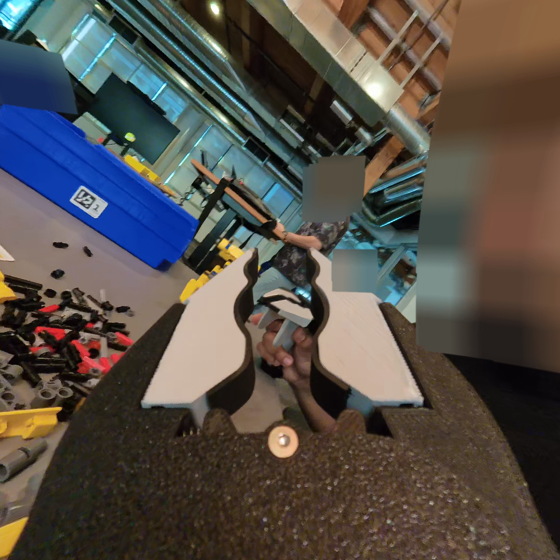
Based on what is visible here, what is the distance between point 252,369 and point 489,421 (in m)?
0.060

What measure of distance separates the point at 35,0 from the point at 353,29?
8.684 feet

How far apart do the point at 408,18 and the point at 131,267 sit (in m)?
3.386

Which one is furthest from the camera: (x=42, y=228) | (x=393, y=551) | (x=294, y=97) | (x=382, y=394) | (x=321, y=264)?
(x=294, y=97)

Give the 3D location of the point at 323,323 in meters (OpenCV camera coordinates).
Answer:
(0.016, 0.015, 0.091)

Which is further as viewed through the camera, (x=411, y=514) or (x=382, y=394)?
(x=382, y=394)

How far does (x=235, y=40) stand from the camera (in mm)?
4089

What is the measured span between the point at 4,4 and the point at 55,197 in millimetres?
7642

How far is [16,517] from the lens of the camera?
0.312 ft

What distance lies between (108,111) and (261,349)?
21.408ft

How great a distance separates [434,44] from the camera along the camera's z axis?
226.6 cm

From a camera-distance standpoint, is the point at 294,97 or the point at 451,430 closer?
the point at 451,430

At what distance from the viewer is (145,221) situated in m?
0.415

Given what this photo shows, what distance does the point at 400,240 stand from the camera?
414.3 cm

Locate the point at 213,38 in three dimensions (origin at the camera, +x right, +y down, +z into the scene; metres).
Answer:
(-1.031, -3.776, 4.008)

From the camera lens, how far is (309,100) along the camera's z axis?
3.763 metres

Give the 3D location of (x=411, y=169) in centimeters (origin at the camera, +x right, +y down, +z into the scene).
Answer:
(129.8, -108.2, 249.8)

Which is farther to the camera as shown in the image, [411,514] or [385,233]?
[385,233]

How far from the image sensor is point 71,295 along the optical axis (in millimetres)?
224

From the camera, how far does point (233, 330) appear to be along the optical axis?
8.3 centimetres

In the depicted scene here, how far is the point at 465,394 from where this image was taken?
64mm

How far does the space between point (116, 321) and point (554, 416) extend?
1.213ft

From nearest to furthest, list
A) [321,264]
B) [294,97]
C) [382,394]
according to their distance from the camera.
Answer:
[382,394] → [321,264] → [294,97]
